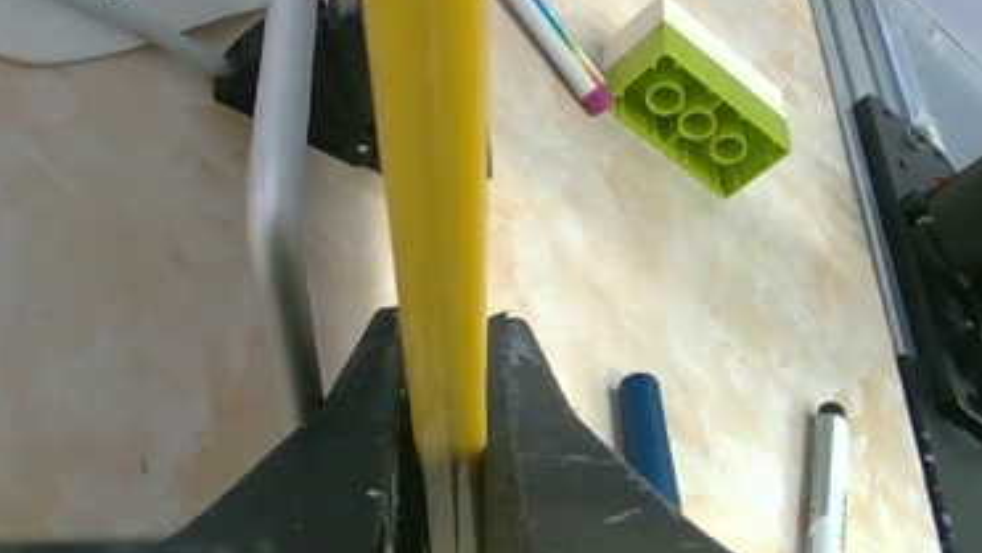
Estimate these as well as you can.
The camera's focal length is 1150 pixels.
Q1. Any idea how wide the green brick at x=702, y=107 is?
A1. 4.2 centimeters

